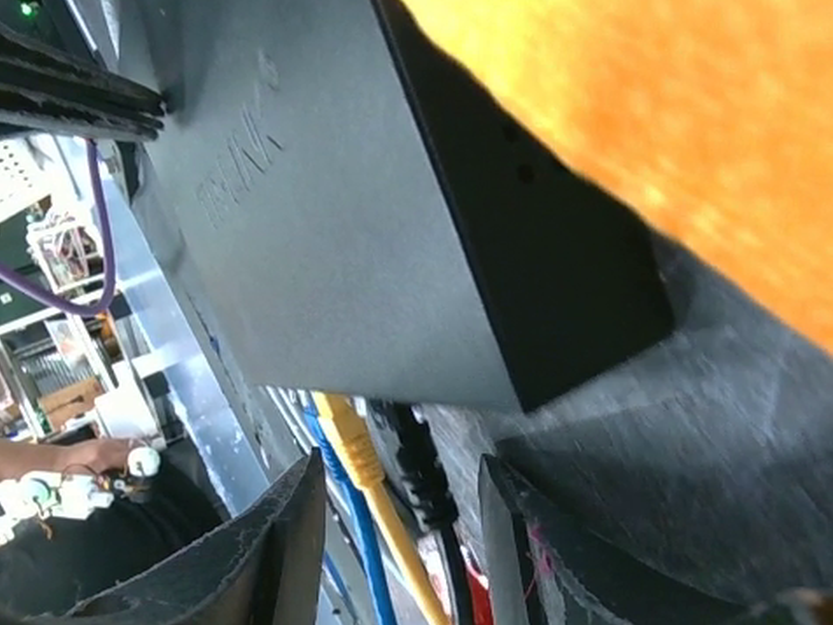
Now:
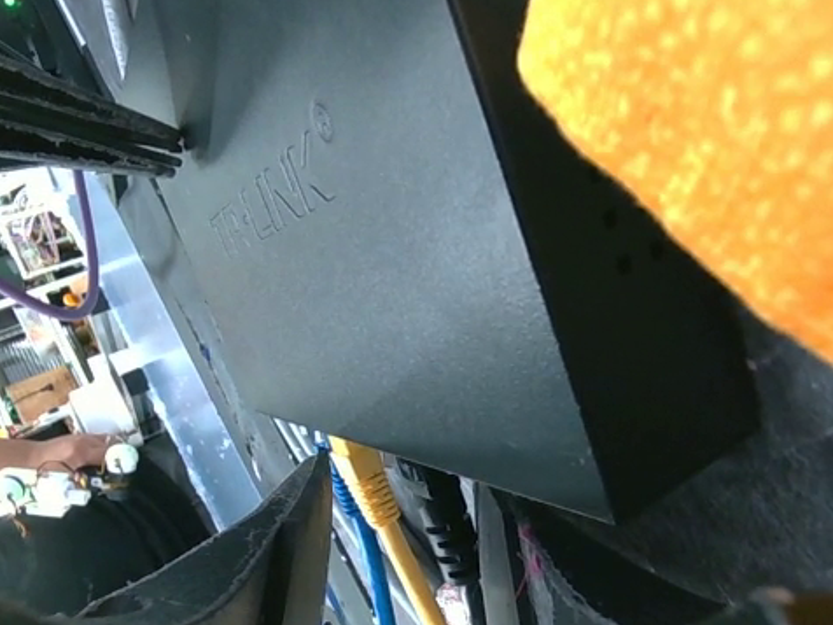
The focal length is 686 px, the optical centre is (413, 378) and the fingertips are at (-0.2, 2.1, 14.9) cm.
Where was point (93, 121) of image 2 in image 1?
[73, 82]
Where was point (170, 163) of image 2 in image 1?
[151, 124]
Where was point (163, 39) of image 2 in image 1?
[143, 17]
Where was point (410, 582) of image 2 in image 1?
[397, 545]
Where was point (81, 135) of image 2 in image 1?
[62, 95]
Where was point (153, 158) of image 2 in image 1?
[133, 118]
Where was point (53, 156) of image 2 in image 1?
[36, 115]
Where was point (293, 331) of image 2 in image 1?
[265, 290]
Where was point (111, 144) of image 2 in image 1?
[91, 104]
